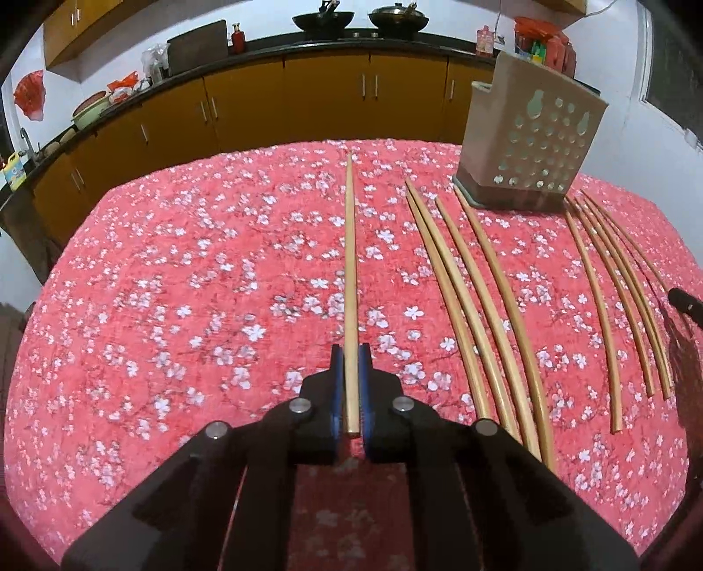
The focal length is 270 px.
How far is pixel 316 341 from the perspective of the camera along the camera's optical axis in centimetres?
14.1

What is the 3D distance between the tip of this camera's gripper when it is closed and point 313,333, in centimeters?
2.5

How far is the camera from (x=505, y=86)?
0.12m

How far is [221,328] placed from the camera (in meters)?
0.14

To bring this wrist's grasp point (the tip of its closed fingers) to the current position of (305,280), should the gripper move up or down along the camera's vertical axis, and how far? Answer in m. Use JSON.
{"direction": "up", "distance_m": 0.039}

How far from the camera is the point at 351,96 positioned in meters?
1.01

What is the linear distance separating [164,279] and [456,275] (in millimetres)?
208

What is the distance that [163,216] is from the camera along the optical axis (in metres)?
0.22

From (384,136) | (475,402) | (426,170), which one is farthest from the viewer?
(384,136)

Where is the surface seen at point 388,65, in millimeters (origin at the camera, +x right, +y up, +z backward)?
(167, 982, -894)

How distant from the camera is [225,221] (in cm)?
20.6

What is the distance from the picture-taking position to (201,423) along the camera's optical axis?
0.11 m

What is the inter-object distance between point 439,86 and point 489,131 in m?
1.21

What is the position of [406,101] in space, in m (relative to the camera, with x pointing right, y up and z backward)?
(0.267, 0.880, -1.046)

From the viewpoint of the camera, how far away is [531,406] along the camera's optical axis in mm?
112

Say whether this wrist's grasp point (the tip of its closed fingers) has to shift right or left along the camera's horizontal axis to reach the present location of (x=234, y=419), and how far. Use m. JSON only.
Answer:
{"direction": "left", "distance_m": 0.057}

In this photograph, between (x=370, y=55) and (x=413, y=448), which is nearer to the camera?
(x=413, y=448)

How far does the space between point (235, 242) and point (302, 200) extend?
0.07 metres

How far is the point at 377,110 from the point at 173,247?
1.23 metres

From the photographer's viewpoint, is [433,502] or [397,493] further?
[397,493]

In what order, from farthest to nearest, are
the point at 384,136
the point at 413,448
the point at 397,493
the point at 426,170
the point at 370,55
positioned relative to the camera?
1. the point at 384,136
2. the point at 370,55
3. the point at 426,170
4. the point at 397,493
5. the point at 413,448

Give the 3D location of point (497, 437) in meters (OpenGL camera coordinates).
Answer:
(0.042, -0.044, -0.061)

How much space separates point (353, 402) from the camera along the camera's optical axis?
10.3 centimetres

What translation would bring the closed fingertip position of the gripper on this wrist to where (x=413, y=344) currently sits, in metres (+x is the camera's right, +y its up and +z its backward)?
(0.034, 0.004, -0.008)

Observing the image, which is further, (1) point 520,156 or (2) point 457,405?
(1) point 520,156

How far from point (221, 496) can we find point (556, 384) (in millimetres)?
170

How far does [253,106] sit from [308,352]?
50.24 inches
